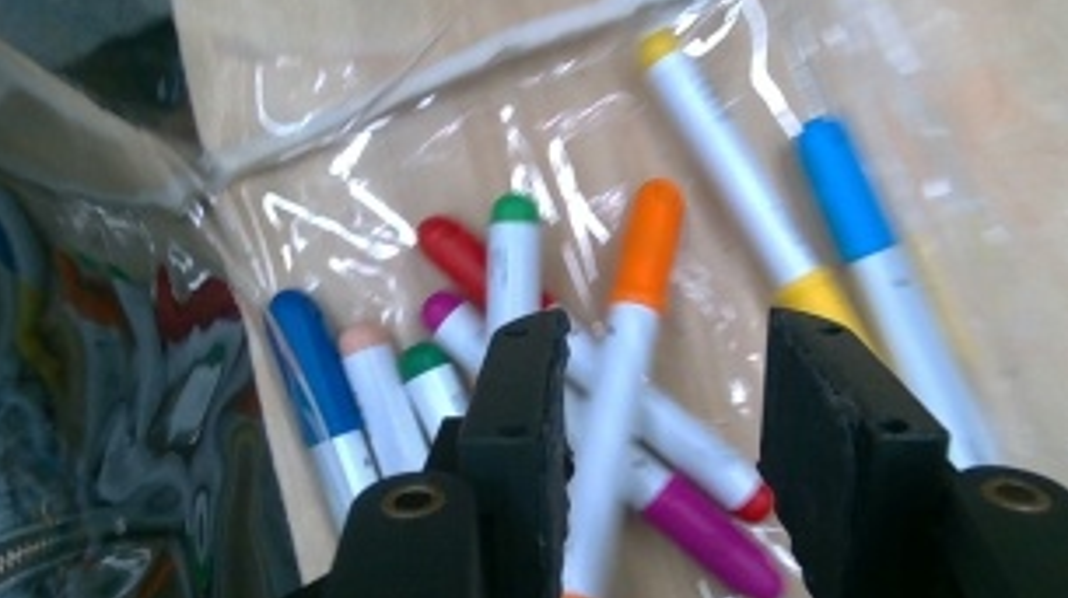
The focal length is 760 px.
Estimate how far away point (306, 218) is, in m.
0.24
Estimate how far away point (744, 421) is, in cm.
23.9
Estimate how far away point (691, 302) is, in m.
0.24
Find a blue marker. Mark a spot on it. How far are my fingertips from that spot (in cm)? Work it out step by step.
Where the fingertips would meet: at (661, 362), depth: about 11.2 cm
Blue marker: at (330, 424), depth: about 22.0 cm
Forward = object depth - fingertip depth = 22.0 - 11.2 = 10.8 cm
Right of the fingertips: about -8.7 cm
Down from the fingertips: about 2.4 cm
Total distance = sqrt(forward^2 + right^2 + down^2) = sqrt(10.8^2 + (-8.7)^2 + 2.4^2) = 14.1 cm
